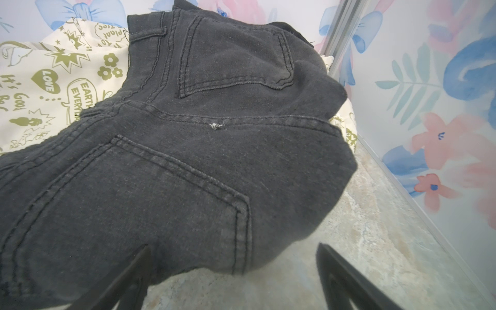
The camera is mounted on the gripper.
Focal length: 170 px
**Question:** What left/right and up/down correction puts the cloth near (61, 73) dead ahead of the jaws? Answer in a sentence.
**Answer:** Correction is 224 millimetres to the left and 75 millimetres up.

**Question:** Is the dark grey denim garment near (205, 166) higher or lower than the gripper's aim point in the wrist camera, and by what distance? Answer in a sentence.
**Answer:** Offset is 32 millimetres up.

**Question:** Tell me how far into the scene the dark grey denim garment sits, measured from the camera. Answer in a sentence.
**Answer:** It's about 111 millimetres away.

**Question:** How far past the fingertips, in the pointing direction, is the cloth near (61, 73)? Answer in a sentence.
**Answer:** It's 188 millimetres.

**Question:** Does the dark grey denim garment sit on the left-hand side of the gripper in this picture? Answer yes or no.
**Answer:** yes

